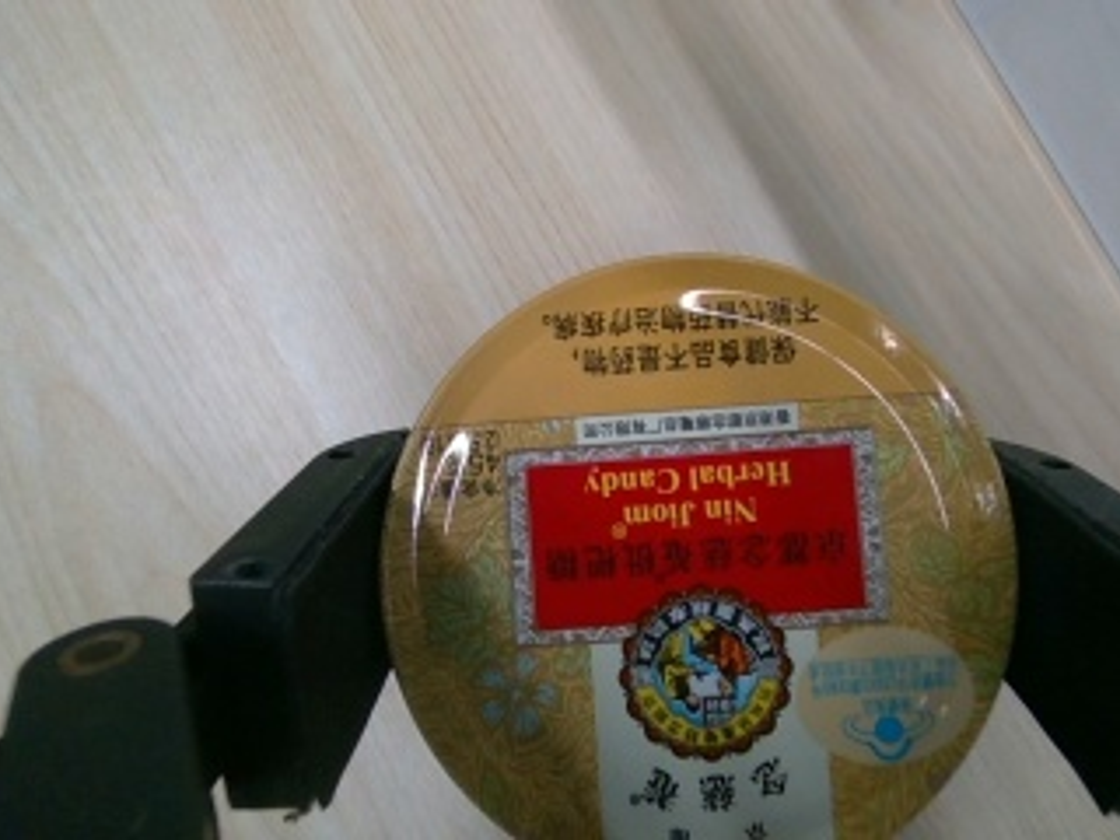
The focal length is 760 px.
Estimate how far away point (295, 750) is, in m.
0.07
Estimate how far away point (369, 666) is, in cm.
8.0
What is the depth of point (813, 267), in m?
0.13
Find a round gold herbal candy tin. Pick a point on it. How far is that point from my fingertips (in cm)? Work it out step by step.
Where the fingertips would meet: pixel (667, 478), depth ~ 11.2 cm
Round gold herbal candy tin: pixel (698, 551), depth ~ 7.3 cm
Forward = object depth - fingertip depth = 7.3 - 11.2 = -3.9 cm
Right of the fingertips ~ 0.0 cm
Down from the fingertips ~ 0.4 cm
Straight-line distance = sqrt(forward**2 + right**2 + down**2) = sqrt((-3.9)**2 + 0.0**2 + 0.4**2) = 3.9 cm
